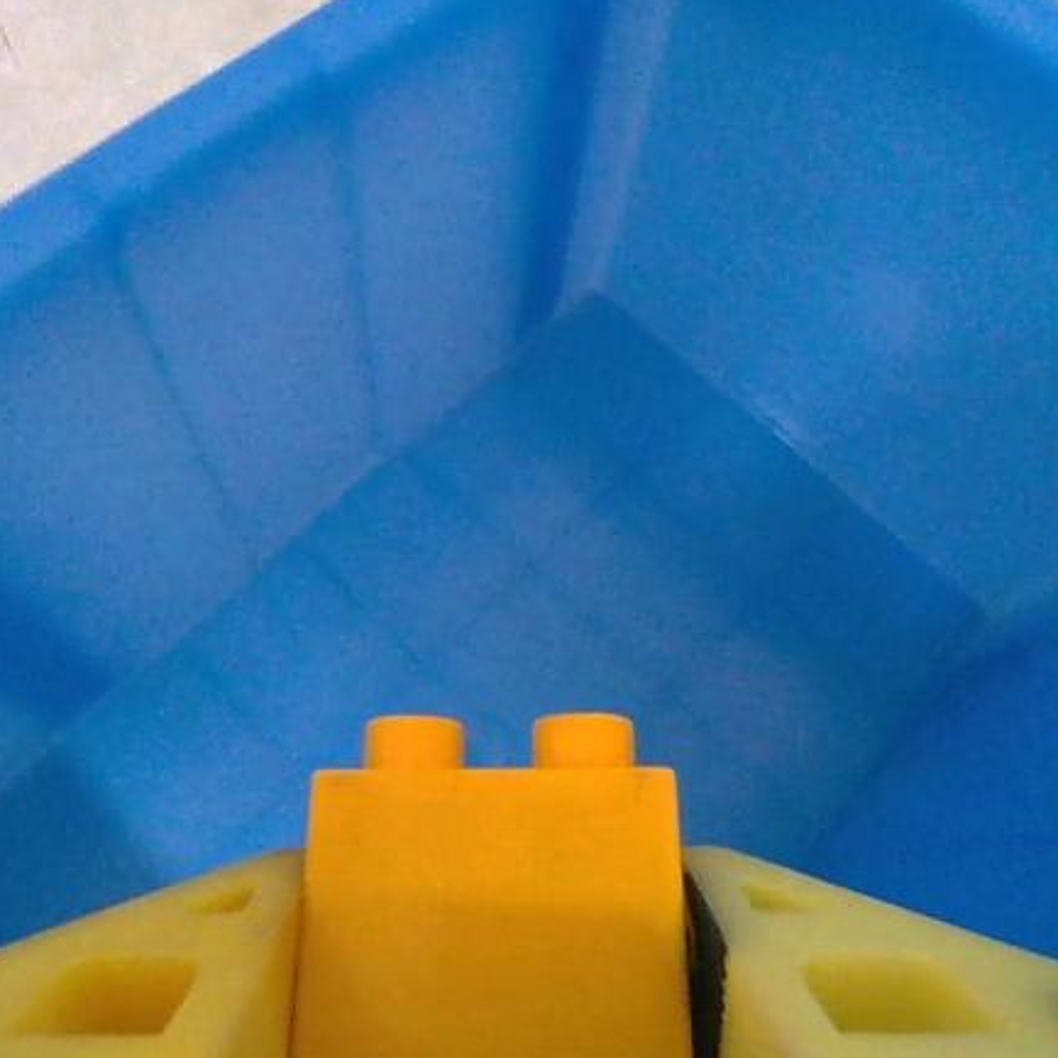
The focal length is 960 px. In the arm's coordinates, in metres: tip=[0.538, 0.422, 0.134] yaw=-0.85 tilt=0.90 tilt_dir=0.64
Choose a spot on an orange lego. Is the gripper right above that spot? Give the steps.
Orange lego: pixel (497, 929)
Going straight down, the gripper lands at: (499, 900)
Error right in the picture ≈ -0.002 m
Error up in the picture ≈ -0.004 m
Picture right, in the arm's axes = (cos(yaw), sin(yaw)) = (cos(-0.85), sin(-0.85)) = (0.660, -0.751)
Picture up, in the arm's axes = (-sin(yaw), cos(yaw)) = (0.751, 0.660)
Move = error right * picture right + error up * picture up = -0.002 * (0.660, -0.751) + (-0.004) * (0.751, 0.660) = (-0.004, -0.001) m
Goal = tip + move = (0.538, 0.422) + (-0.004, -0.001) = (0.534, 0.421) m
Length of the move = sqrt((-0.004)^2 + (-0.001)^2) = 0.004 m
Lined up (within 0.02 m)? 0.004 < 0.02, so yes
